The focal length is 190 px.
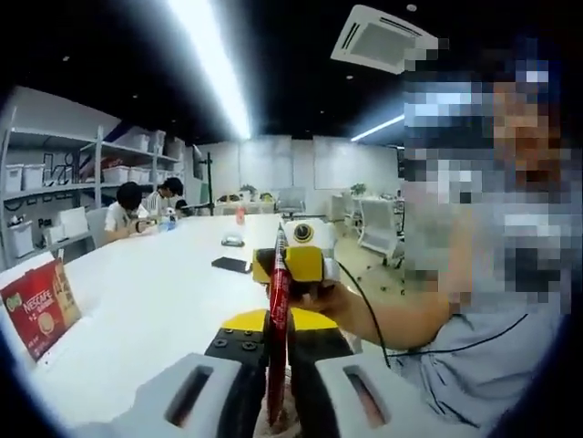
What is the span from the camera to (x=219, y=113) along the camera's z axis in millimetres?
3379

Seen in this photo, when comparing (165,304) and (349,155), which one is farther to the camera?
(349,155)

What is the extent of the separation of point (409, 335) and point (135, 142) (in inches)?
152.24

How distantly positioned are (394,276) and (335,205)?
3.094 m

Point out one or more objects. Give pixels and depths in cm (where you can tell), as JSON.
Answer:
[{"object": "white table", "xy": [155, 310], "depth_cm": 36.3}, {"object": "red coffee pouch", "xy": [42, 308]}]

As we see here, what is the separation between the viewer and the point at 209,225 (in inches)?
57.15

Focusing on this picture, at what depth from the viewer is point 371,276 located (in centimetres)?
198.7

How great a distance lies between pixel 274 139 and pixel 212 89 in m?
2.585

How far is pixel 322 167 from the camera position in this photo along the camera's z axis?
16.117 ft

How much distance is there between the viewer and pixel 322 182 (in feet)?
16.274

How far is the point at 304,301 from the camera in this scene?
0.207m

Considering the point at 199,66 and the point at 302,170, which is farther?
the point at 302,170

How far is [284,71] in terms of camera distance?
210.4cm

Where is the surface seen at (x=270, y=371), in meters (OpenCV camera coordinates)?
(-0.009, 0.088, 0.087)

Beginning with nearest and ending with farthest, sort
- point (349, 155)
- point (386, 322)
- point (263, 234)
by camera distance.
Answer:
point (386, 322) < point (263, 234) < point (349, 155)

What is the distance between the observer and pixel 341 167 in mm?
4897

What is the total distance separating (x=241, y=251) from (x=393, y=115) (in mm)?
4118

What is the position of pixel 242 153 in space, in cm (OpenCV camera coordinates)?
(-113.5, -181.4, 488.2)
